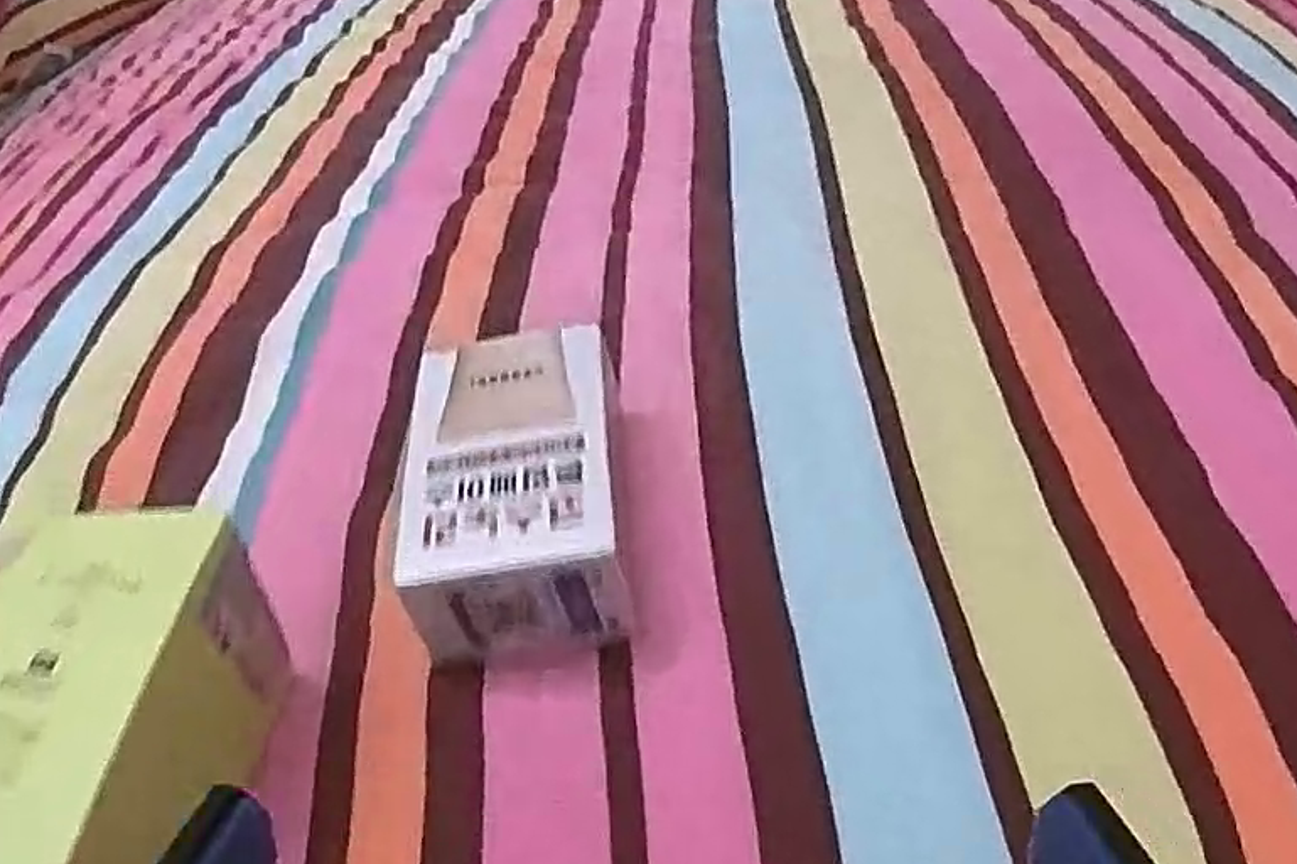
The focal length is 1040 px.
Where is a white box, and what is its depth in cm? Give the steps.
Position in the image: (516, 493)
Opposite edges: (395, 508), (613, 486)
Size in the image = √((613 - 395)² + (508 - 486)²) = 219 px
Physical size ≈ 4.8 cm
Distance = focal length × physical size / size in the image = 1040 × 4.8 / 219 = 22.8 cm
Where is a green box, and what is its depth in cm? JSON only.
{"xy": [83, 704], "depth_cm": 16.8}
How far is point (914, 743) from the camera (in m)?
0.20
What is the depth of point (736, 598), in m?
0.23
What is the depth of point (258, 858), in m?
0.11
